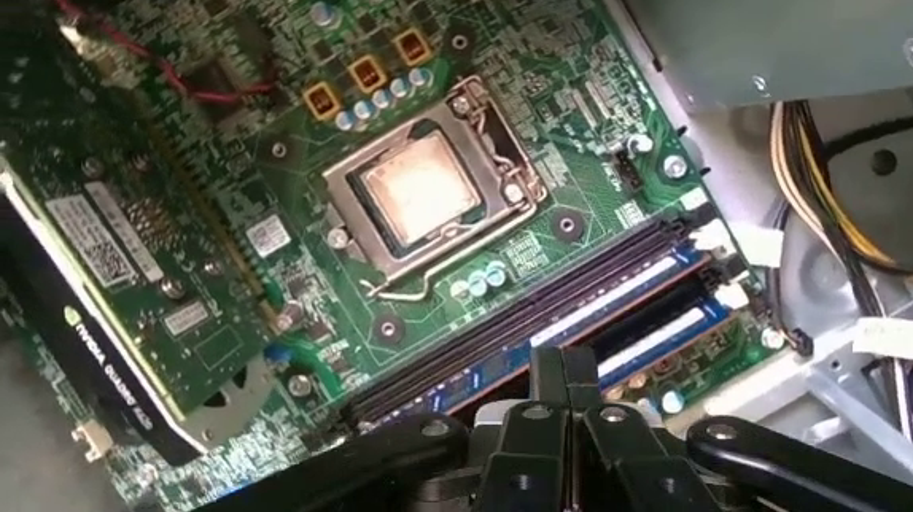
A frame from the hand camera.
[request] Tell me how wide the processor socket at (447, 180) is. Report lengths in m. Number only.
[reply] 0.067
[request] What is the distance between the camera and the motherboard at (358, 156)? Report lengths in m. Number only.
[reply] 0.220
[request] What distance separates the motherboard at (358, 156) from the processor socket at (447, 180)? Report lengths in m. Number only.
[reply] 0.032
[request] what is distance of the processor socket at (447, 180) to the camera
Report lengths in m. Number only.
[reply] 0.219
